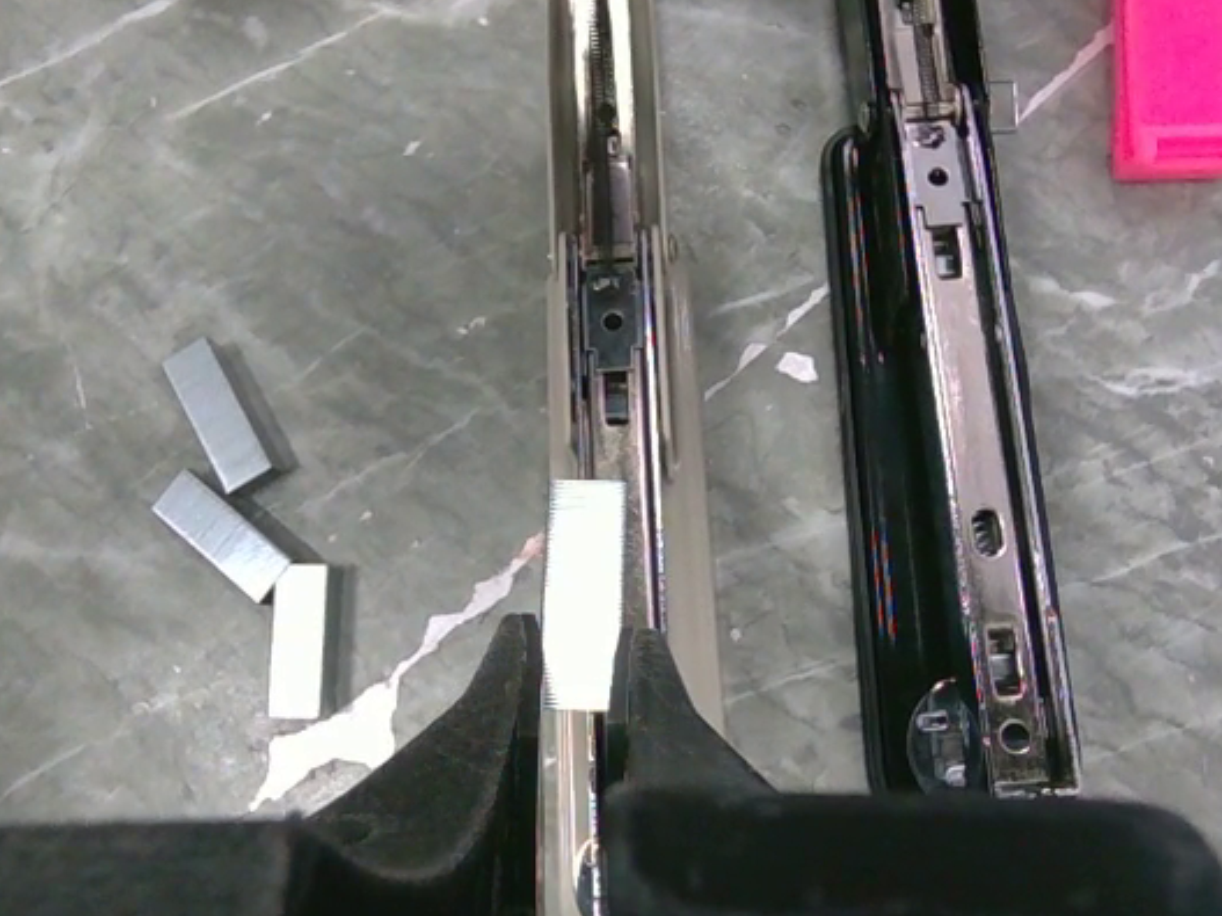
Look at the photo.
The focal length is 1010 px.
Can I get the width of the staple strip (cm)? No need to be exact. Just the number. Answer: 1
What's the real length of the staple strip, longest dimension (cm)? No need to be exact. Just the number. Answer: 4
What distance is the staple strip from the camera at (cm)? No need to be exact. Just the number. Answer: 15
